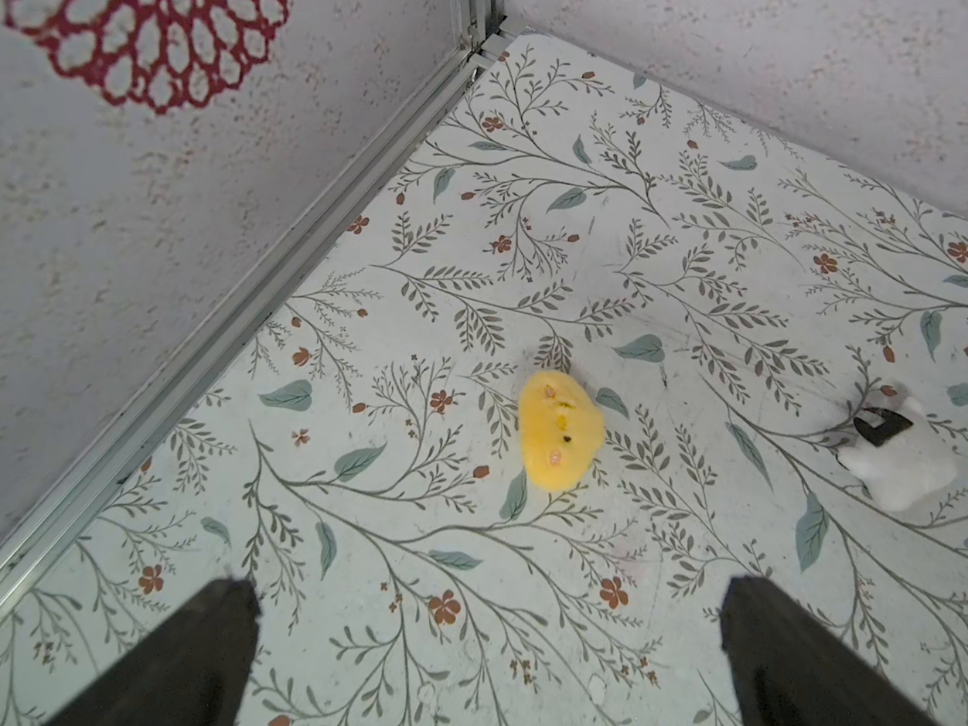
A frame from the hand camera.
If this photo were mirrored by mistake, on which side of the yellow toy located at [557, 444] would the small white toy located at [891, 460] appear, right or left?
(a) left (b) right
a
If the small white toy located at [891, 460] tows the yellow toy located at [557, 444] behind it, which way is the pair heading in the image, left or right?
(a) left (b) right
b
